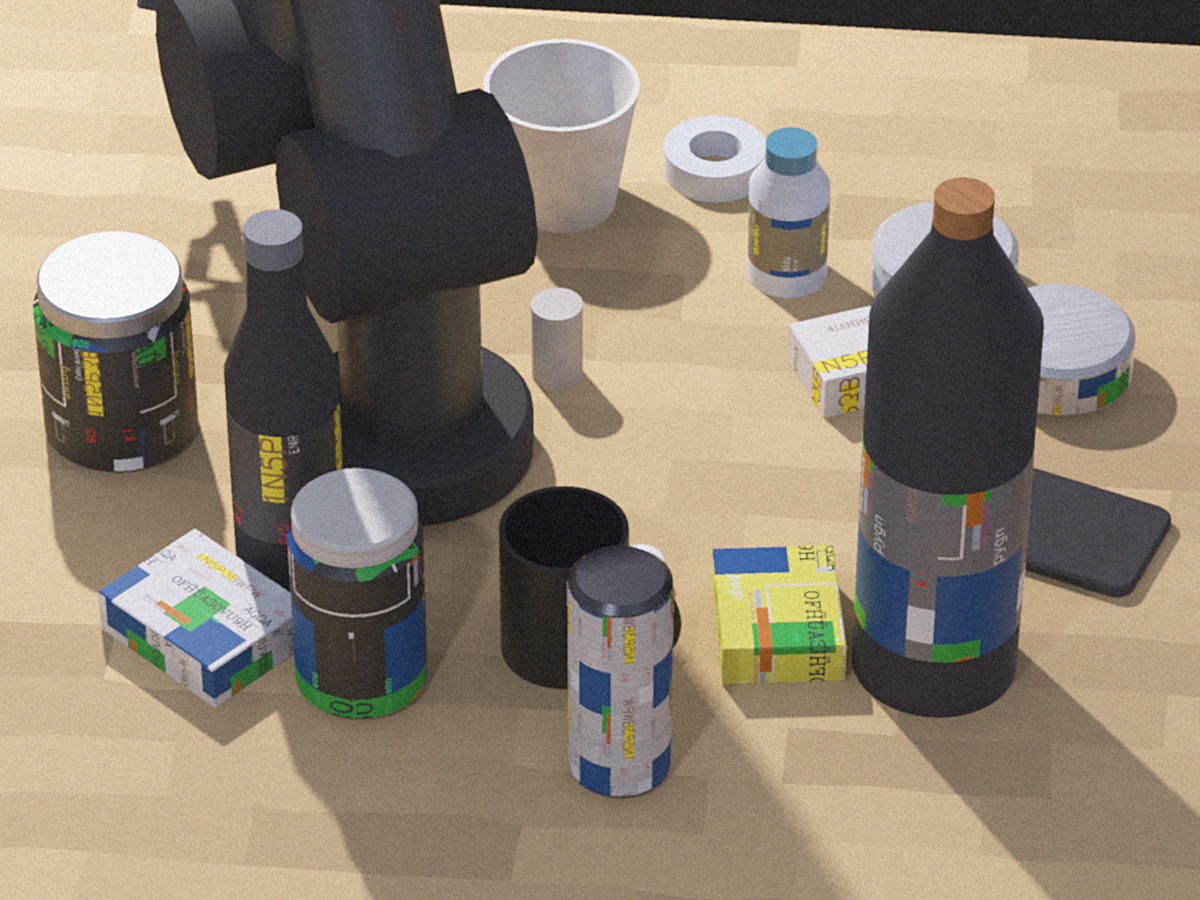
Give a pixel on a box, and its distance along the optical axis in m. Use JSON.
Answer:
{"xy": [201, 617], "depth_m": 2.460}

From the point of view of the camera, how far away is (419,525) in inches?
94.53

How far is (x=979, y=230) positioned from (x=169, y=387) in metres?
0.519

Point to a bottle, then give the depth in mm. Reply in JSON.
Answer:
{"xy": [277, 396], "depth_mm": 2421}

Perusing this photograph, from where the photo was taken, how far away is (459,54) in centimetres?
289.7

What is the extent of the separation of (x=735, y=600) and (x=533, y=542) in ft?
0.367

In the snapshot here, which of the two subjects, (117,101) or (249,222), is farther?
(117,101)

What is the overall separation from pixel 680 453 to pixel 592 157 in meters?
0.211

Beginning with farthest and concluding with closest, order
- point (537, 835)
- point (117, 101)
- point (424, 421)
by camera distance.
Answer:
point (117, 101), point (424, 421), point (537, 835)

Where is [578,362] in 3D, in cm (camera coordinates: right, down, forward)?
(-1.2, -5.0, 264.2)

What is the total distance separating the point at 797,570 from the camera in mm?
2492

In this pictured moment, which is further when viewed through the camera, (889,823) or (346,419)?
(346,419)

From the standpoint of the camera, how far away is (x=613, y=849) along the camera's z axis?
2368mm

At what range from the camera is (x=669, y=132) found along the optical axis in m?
2.803

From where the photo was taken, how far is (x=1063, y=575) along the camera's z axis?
8.261ft

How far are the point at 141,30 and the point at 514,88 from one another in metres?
0.287

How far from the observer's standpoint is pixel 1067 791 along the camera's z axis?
2400 millimetres

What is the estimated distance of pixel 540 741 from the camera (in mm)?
2428

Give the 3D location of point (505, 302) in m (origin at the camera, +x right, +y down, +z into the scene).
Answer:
(-0.055, -0.086, 2.708)
